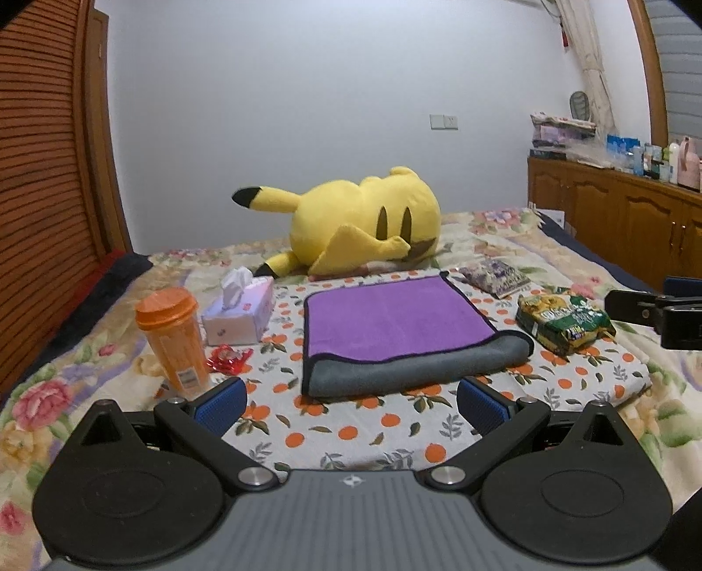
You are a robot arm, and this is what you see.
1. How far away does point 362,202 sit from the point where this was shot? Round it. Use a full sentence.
From the lens, point 362,202 is about 0.8 m away.
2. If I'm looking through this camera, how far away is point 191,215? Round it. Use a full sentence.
The camera depth at point 191,215 is 1.7 m.
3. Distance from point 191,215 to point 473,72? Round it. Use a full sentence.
The estimated distance from point 191,215 to point 473,72 is 1.9 m.
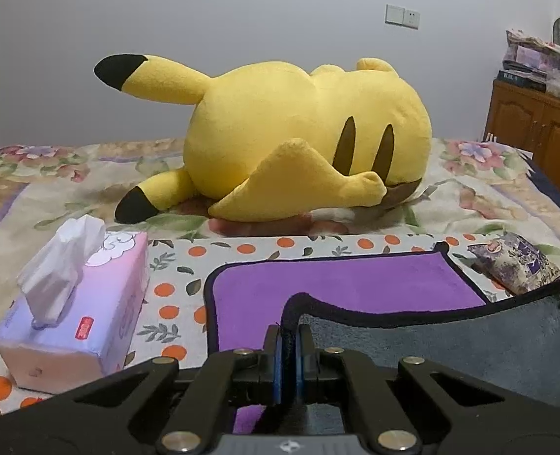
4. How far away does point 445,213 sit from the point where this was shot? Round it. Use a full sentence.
From the lens, point 445,213 is about 0.6 m away.
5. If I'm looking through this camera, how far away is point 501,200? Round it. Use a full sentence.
The camera depth at point 501,200 is 0.7 m.
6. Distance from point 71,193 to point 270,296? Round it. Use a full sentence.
The estimated distance from point 71,193 to point 270,296 is 0.4 m.
